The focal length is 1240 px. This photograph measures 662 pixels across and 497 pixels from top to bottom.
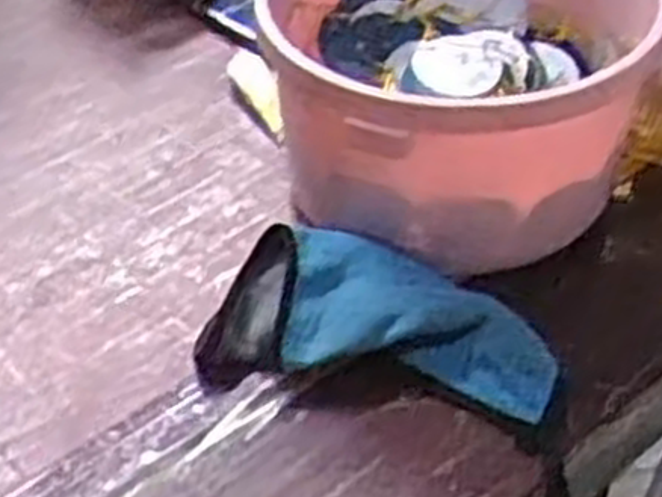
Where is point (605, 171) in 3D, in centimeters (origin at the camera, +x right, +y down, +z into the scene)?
(14.6, -4.1, 65.9)

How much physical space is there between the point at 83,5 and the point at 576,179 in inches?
18.08

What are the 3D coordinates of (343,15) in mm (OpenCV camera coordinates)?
(8, -140, 739)

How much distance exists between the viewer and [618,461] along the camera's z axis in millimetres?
645

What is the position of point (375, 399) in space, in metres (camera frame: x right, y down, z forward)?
(0.023, 0.077, 0.637)

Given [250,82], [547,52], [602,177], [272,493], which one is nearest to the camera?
[272,493]

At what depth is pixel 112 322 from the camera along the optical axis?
0.684 m

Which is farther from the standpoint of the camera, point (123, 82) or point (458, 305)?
point (123, 82)

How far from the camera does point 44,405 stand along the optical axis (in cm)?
64.8

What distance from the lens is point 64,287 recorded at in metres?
0.708

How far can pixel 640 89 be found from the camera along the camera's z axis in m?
0.621

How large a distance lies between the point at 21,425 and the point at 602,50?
0.395 metres

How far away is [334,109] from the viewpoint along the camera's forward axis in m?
0.622

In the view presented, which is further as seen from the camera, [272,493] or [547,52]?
[547,52]

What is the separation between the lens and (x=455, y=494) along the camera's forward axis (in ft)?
1.963

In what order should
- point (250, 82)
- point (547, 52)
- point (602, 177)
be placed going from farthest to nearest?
1. point (250, 82)
2. point (547, 52)
3. point (602, 177)

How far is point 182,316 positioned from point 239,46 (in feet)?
0.894

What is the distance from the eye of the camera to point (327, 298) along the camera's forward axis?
65.4cm

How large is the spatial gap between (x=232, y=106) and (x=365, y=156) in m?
0.217

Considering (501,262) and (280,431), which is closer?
(280,431)

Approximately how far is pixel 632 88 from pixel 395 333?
173 millimetres

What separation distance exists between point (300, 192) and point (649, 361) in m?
0.222

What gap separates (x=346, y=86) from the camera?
0.612 m
